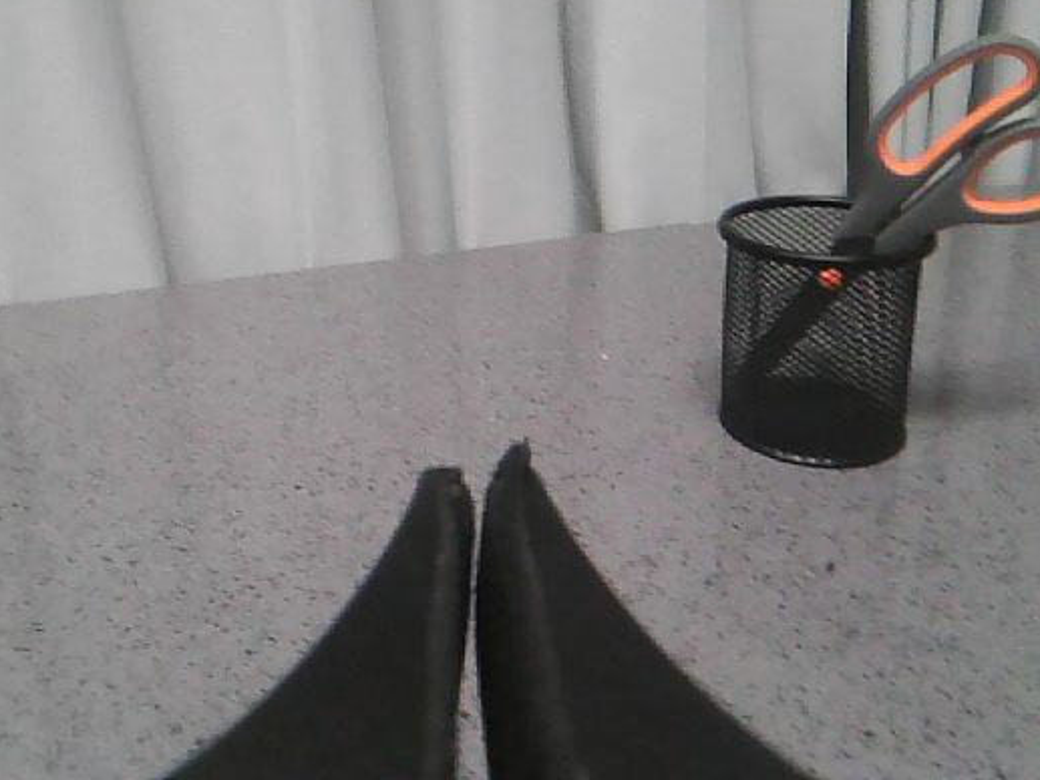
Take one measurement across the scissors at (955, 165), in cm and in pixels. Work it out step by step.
True size ≈ 6.7 cm
Edges: (931, 63), (968, 221)
Size in pixels = √((968 − 931)² + (221 − 63)²) = 162 px
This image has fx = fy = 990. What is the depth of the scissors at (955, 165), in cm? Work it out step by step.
Distance = focal length × true size ÷ size in pixels = 990 × 6.7 ÷ 162 = 40.9 cm
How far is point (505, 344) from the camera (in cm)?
55.6
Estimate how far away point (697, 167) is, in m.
0.740
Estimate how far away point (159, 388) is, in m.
0.517
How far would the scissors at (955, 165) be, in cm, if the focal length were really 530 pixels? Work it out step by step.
Distance = focal length × true size ÷ size in pixels = 530 × 6.7 ÷ 162 = 21.9 cm
